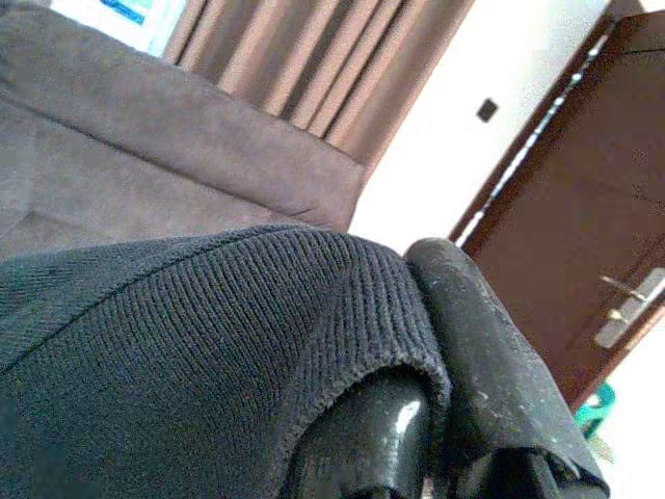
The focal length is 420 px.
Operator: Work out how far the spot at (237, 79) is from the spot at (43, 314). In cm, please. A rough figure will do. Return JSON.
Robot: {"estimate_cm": 103}
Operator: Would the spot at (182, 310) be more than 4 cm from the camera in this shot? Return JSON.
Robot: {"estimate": true}
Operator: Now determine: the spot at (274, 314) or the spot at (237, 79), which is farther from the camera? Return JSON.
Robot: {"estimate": "spot at (237, 79)"}
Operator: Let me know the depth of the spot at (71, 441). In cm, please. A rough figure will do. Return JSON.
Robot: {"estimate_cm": 8}
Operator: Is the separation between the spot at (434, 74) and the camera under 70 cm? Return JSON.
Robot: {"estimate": false}
